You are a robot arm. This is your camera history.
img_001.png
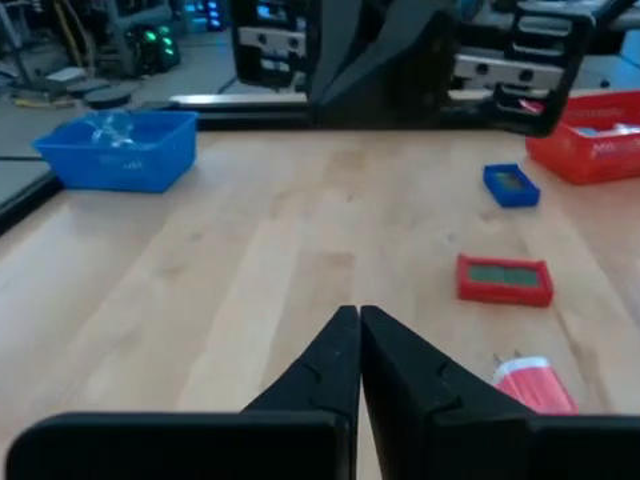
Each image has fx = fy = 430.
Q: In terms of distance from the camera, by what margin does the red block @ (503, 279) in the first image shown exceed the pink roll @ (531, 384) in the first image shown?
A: 90 millimetres
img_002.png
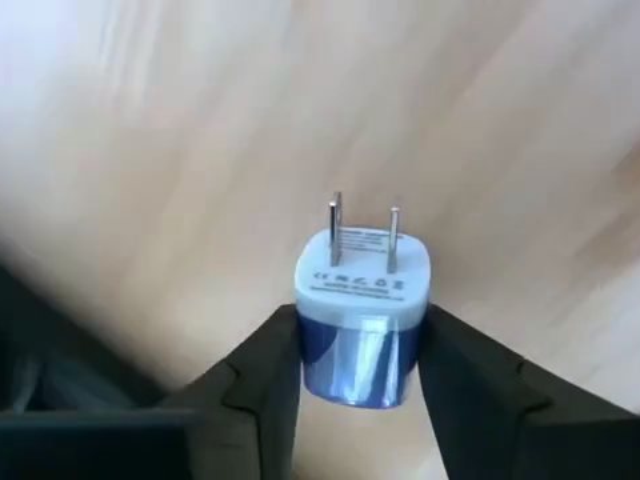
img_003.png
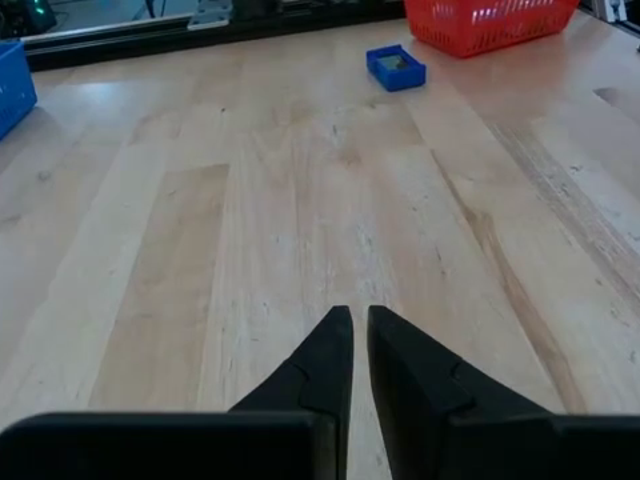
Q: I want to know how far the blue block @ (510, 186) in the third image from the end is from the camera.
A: 415 millimetres
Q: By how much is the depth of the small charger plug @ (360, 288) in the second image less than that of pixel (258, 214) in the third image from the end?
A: 330 millimetres
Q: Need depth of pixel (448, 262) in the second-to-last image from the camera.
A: 112 millimetres
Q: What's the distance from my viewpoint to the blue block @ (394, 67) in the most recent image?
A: 380 millimetres
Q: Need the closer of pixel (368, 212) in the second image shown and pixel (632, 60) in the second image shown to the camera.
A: pixel (632, 60) in the second image shown
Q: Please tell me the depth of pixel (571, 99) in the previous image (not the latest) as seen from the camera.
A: 89 millimetres
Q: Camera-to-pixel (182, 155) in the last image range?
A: 328 millimetres
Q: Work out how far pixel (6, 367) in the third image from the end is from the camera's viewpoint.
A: 279 millimetres
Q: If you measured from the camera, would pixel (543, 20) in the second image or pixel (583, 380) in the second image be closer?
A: pixel (543, 20) in the second image
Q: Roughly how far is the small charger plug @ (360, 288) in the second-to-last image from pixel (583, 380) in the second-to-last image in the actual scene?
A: 71 millimetres
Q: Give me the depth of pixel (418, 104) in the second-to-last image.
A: 98 millimetres
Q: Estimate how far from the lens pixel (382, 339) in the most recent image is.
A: 88 millimetres
